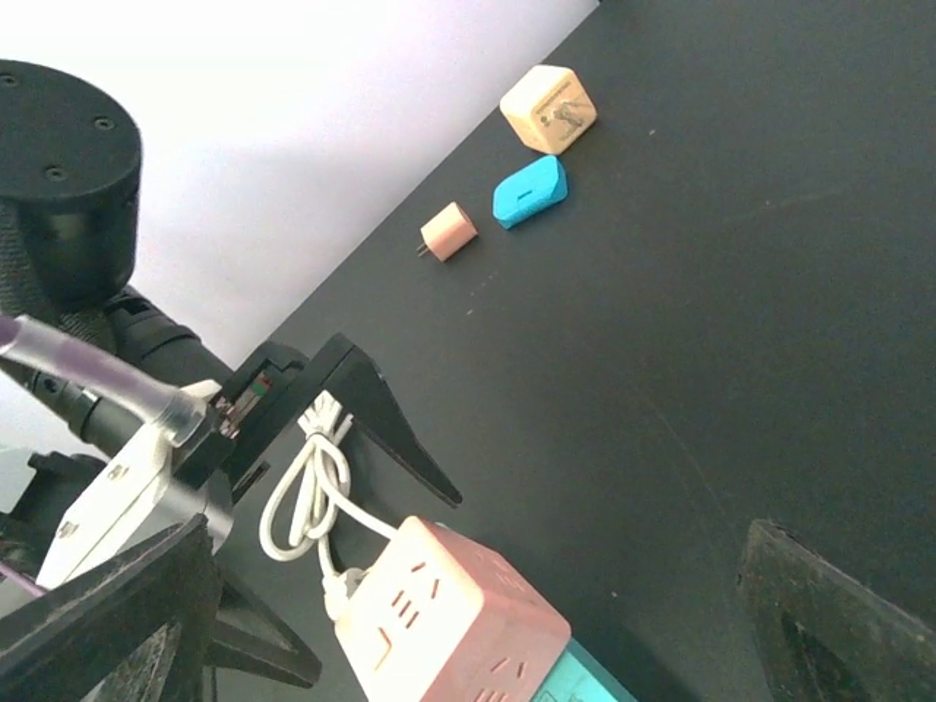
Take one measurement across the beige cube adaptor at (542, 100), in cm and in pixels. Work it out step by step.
Physical size ≈ 7.2 cm
Edge pixels: (522, 79), (577, 137)
Size in pixels = √((577 - 522)² + (137 - 79)²) = 80 px
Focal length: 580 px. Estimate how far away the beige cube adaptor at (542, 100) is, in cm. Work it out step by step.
Distance = focal length × physical size / size in pixels = 580 × 7.2 / 80 = 52.2 cm
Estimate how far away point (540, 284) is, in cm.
43.1
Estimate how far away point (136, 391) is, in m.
0.147
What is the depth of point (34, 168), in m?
0.159
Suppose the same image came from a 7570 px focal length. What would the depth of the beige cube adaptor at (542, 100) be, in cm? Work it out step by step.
Distance = focal length × physical size / size in pixels = 7570 × 7.2 / 80 = 681.3 cm
